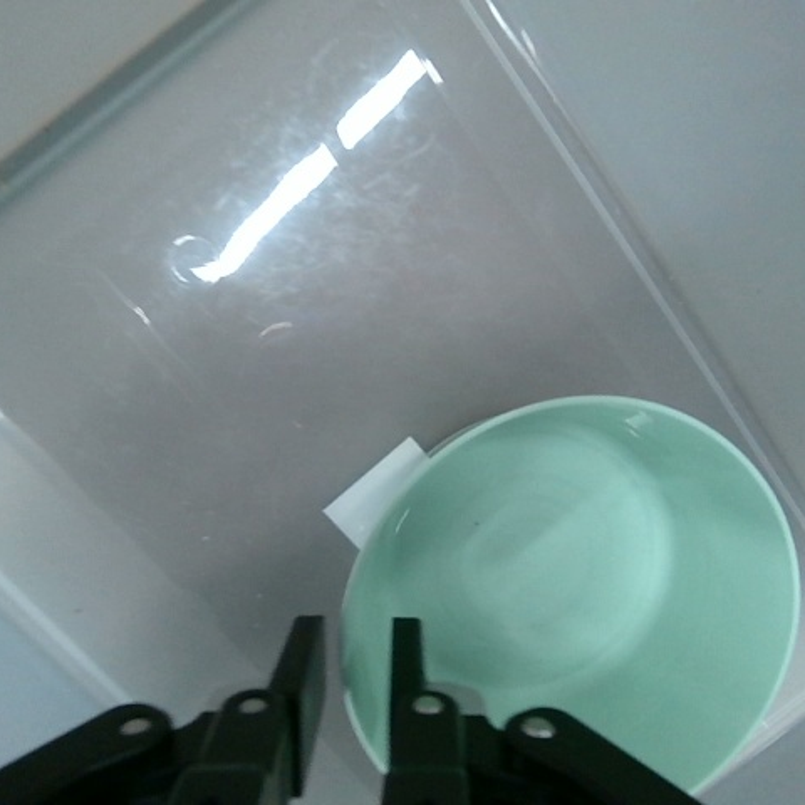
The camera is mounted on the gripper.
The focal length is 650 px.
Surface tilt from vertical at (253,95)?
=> ~90°
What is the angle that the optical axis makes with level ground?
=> ~79°
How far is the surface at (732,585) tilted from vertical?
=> ~18°
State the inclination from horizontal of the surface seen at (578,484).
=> ~6°
